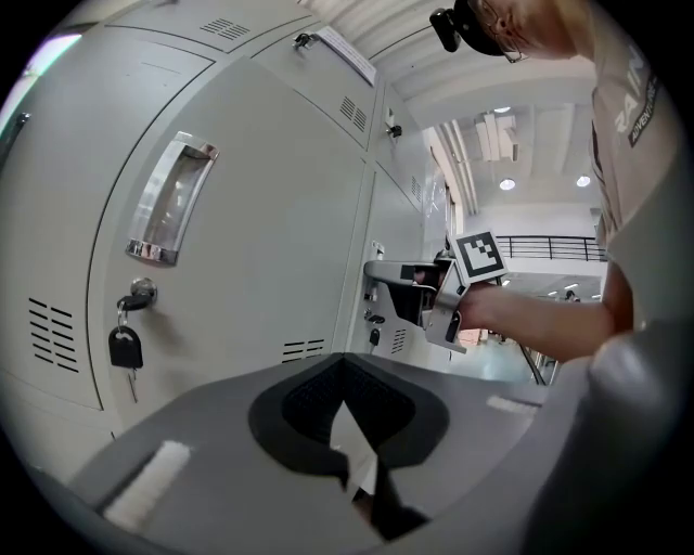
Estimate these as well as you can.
the surface at (211, 155)/the surface at (433, 263) farther from lens = the surface at (433, 263)
the surface at (434, 287)/the surface at (275, 272) farther from lens = the surface at (434, 287)
the surface at (375, 128)/the surface at (447, 343) farther from lens = the surface at (375, 128)
